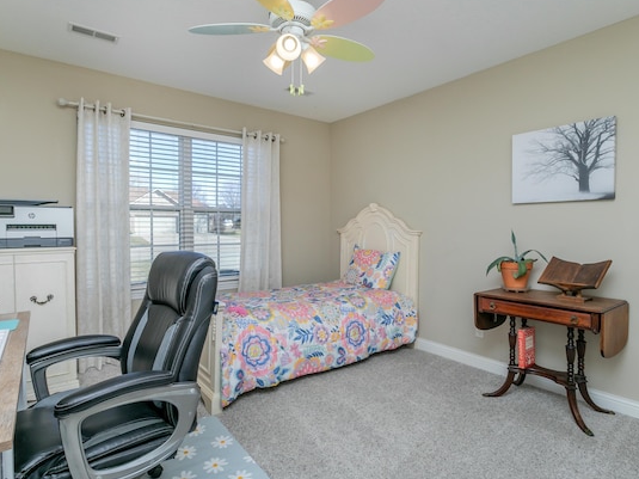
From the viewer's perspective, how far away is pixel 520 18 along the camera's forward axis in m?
2.38

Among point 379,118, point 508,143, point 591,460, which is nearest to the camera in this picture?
point 591,460

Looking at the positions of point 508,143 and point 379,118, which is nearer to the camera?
point 508,143

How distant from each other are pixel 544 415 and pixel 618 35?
2493 millimetres

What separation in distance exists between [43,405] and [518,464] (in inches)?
87.2

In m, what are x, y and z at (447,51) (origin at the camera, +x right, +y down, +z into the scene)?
(0.95, -1.40, 2.83)

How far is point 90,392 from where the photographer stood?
1172mm

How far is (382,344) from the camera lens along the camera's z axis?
11.2 ft

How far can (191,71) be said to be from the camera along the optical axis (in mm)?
3199

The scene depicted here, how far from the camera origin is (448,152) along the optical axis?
348 centimetres

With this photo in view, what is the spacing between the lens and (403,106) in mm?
3866

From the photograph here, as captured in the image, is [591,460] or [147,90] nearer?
[591,460]

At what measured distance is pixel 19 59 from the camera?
2911mm

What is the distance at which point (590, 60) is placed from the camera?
258 cm

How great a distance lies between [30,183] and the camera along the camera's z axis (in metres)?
2.98

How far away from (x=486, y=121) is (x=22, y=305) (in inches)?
148

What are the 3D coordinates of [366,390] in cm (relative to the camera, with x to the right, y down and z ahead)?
(34, 111, 282)

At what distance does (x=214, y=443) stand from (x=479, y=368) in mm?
2243

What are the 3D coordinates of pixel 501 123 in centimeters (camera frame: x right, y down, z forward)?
(148, -94, 310)

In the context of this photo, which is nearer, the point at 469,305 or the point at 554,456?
the point at 554,456

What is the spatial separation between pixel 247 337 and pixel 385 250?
6.25 ft

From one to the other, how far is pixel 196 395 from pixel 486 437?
1732 mm

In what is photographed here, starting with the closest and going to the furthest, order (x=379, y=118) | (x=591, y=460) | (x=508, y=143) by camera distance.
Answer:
(x=591, y=460) < (x=508, y=143) < (x=379, y=118)
